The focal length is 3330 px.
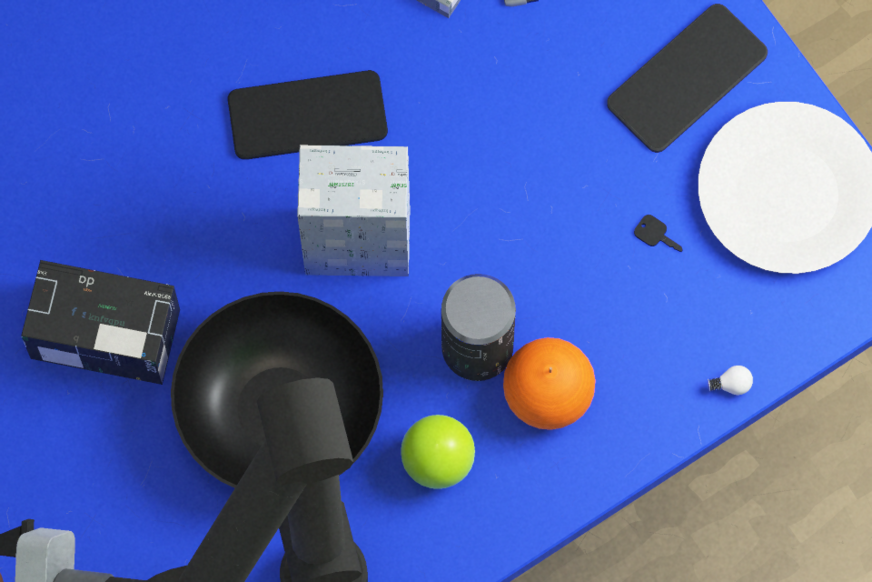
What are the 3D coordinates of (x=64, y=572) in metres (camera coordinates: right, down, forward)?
(-0.298, 0.225, 2.667)

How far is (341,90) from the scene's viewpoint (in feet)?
10.266

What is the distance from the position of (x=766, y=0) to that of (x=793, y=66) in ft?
2.551

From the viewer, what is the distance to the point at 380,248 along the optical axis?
9.858 ft

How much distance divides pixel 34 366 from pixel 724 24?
723 millimetres

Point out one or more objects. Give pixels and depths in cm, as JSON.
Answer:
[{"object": "ball", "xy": [438, 451], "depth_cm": 296.1}, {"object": "bowl", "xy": [263, 360], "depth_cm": 305.1}]

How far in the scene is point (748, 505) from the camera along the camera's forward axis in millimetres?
3721

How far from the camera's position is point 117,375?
3049 millimetres

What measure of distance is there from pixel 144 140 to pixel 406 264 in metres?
0.283

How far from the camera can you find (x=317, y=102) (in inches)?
123.05

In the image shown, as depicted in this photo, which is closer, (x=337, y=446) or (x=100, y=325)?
(x=337, y=446)

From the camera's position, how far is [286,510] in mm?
2550

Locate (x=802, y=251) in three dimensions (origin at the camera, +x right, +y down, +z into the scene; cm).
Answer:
(33.9, -3.7, 307.6)

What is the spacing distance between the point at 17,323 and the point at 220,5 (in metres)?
0.364

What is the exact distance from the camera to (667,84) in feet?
10.267

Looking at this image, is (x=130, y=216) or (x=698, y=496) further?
(x=698, y=496)

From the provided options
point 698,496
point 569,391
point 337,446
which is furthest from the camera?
point 698,496

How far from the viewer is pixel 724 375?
3.030 metres
